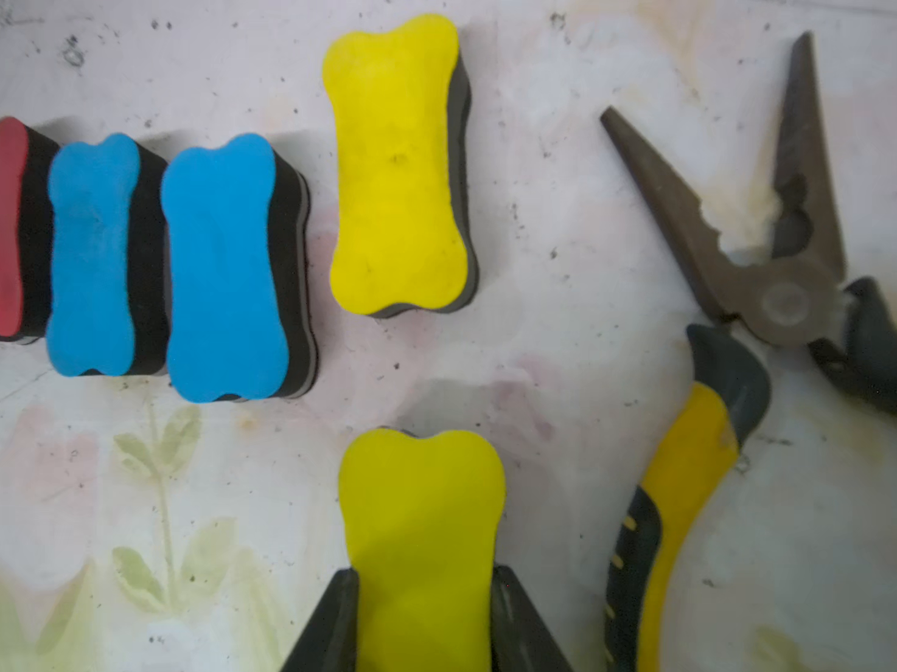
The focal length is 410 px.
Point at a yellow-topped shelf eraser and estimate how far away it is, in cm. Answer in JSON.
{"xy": [422, 490], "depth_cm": 9.4}
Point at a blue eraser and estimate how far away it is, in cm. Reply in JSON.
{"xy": [235, 199], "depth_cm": 11.6}
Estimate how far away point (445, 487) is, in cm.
9.3
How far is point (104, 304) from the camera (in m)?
0.126
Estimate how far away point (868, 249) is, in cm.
9.7
